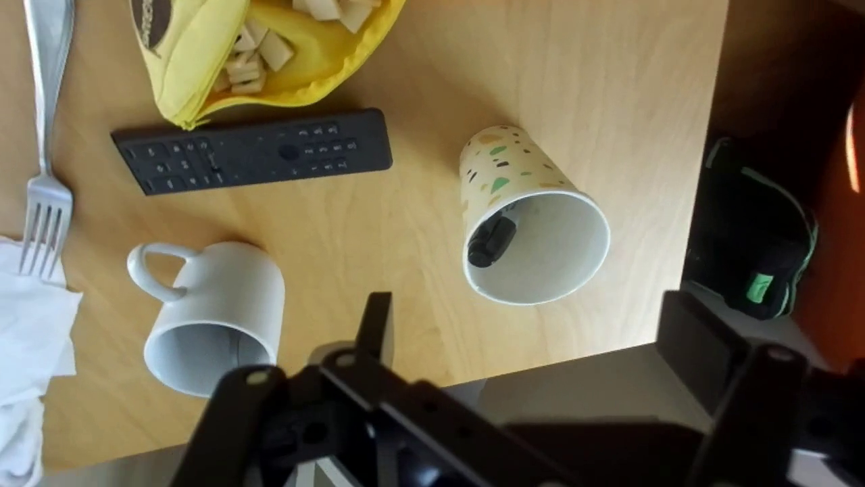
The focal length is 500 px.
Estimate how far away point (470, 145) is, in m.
0.350
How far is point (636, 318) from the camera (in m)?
0.505
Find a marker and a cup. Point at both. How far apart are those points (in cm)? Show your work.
Marker: pixel (492, 239), depth ≈ 27.2 cm
Cup: pixel (504, 167), depth ≈ 29.7 cm
Difference in the image plane ≈ 4.5 cm
Depth difference = 29.7 − 27.2 = 2.5 cm
Distance = √(difference in the image plane² + depth difference²) = √(4.5² + 2.5²) = 5.1 cm
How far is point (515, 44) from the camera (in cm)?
32.1
